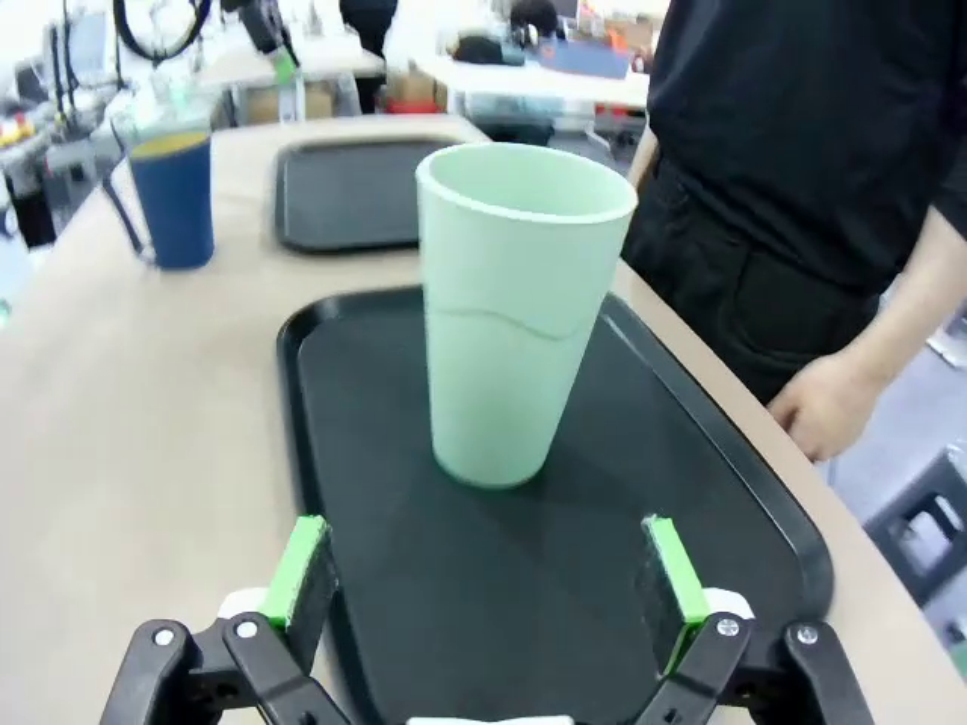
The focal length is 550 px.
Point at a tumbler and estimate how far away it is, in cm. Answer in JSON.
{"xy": [520, 310], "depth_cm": 21.3}
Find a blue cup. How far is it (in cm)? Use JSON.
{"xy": [173, 195], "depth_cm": 38.3}
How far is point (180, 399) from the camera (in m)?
0.322
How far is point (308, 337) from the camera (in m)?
0.377
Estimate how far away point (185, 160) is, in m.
0.372
